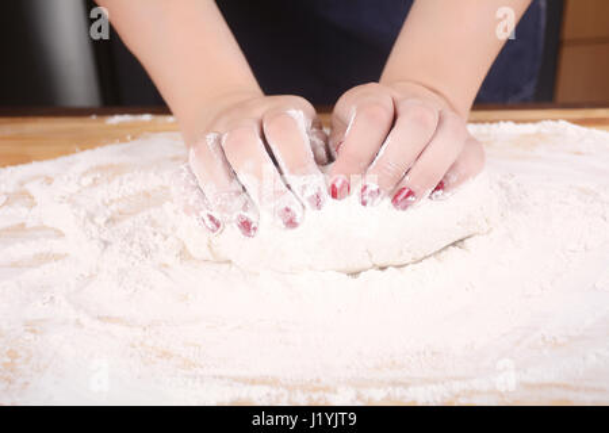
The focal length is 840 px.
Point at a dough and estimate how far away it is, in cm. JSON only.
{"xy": [353, 233], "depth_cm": 45.3}
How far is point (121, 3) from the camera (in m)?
0.585
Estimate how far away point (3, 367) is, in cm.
39.0
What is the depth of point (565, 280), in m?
0.442
